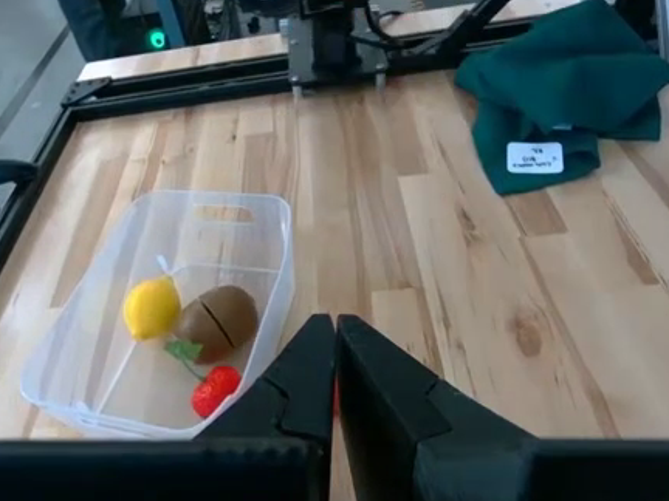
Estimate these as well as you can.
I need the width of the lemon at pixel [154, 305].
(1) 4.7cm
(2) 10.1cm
(1)
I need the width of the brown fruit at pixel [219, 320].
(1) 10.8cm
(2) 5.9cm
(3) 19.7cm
(2)
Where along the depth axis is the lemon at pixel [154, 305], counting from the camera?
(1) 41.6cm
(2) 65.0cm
(1)
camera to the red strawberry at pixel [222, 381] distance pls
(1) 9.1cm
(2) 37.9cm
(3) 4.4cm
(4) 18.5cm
(2)
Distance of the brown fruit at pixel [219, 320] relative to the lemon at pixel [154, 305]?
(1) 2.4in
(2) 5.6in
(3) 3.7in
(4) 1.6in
(1)
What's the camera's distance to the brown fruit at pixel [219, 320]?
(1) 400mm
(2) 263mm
(1)
